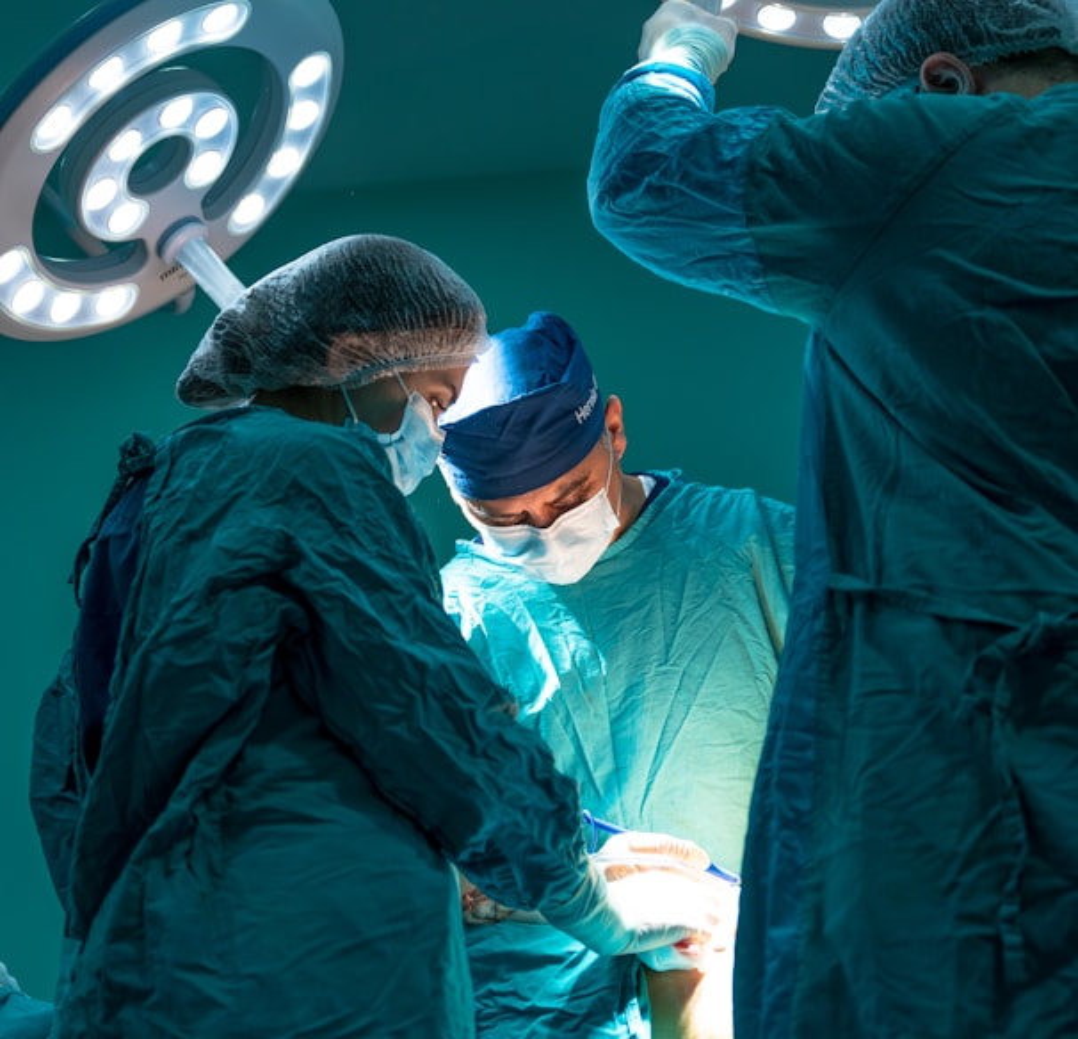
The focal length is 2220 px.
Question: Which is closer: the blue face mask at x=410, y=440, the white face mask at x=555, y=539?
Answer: The blue face mask, it seems.

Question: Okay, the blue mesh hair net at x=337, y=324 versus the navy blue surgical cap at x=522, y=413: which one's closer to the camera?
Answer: The blue mesh hair net is closer.

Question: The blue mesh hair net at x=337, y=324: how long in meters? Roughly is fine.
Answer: About 0.3m, I think.

